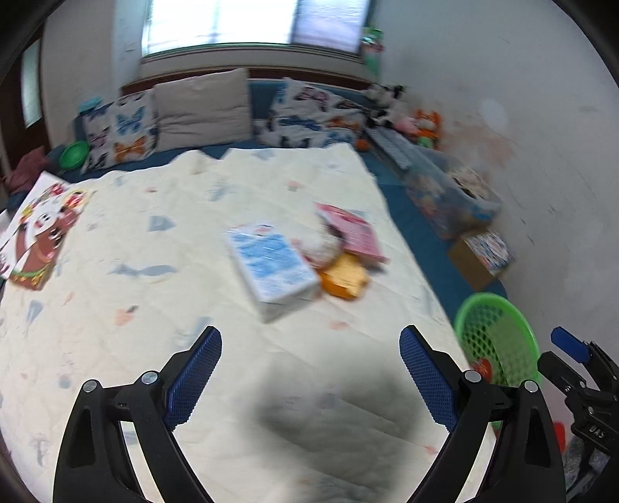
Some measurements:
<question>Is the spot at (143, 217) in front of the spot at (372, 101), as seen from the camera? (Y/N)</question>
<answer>Y</answer>
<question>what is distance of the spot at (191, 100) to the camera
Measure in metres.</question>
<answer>From where the picture was taken, the spot at (191, 100) is about 1.019 metres away.</answer>
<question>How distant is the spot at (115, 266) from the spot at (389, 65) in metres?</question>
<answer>In the real scene, the spot at (389, 65) and the spot at (115, 266) are separated by 2.074 metres, point to point.</answer>
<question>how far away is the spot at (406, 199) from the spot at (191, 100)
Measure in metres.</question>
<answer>The spot at (191, 100) and the spot at (406, 199) sit about 1.315 metres from each other.</answer>
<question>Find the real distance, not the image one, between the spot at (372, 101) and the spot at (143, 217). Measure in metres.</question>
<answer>The spot at (372, 101) and the spot at (143, 217) are 1.632 metres apart.</answer>
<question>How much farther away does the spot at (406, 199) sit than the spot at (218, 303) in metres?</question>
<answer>Along the depth axis, the spot at (406, 199) lies beyond the spot at (218, 303) by 0.803 metres.</answer>
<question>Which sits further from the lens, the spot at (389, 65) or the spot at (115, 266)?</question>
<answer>Measured from the camera, the farther of the spot at (115, 266) and the spot at (389, 65) is the spot at (389, 65).</answer>
